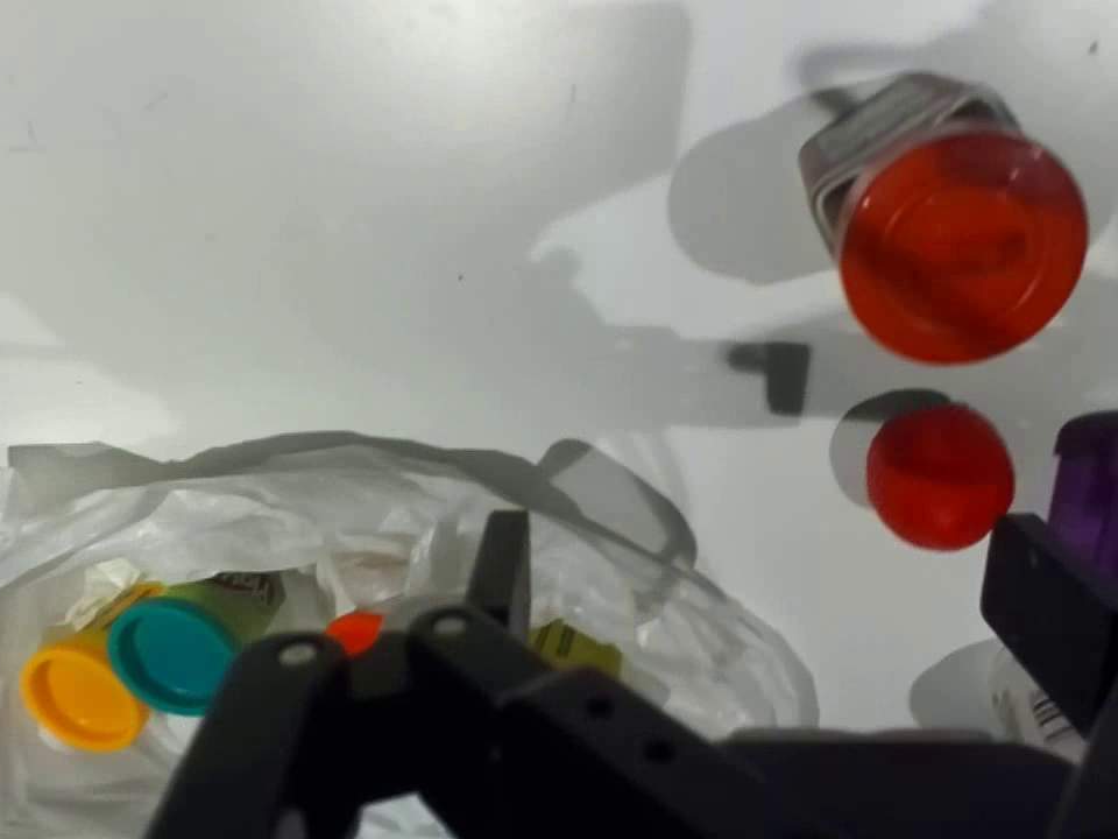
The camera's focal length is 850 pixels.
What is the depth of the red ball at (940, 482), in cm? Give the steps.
Real size ≈ 4.4 cm
Endpoints: (940, 406), (940, 549)
Apparent size = 549 − 406 = 143 px
Depth = focal length × real size / apparent size = 850 × 4.4 / 143 = 26.2 cm
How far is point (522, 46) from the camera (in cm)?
25.7
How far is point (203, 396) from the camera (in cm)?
33.2
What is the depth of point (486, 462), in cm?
32.2
